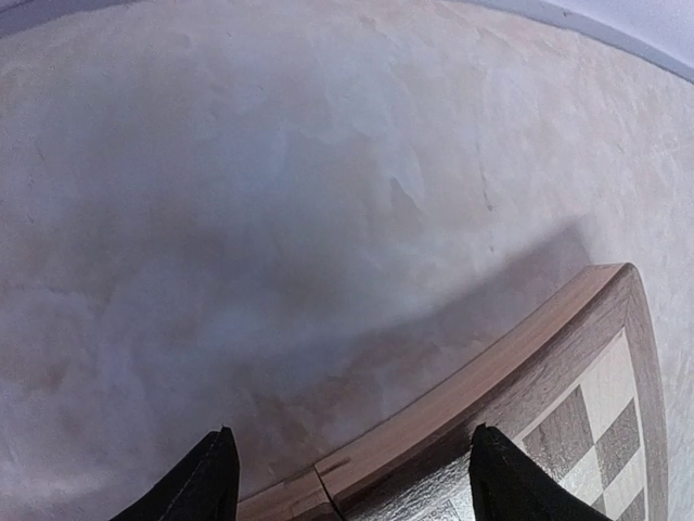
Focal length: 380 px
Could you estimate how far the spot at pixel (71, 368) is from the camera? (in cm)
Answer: about 9.1 cm
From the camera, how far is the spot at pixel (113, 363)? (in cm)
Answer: about 9.5 cm
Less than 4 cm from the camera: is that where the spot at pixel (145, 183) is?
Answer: no
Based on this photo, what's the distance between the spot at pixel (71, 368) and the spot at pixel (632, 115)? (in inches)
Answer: about 11.3 in
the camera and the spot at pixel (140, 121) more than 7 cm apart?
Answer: yes
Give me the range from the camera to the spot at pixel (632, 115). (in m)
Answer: about 0.171 m
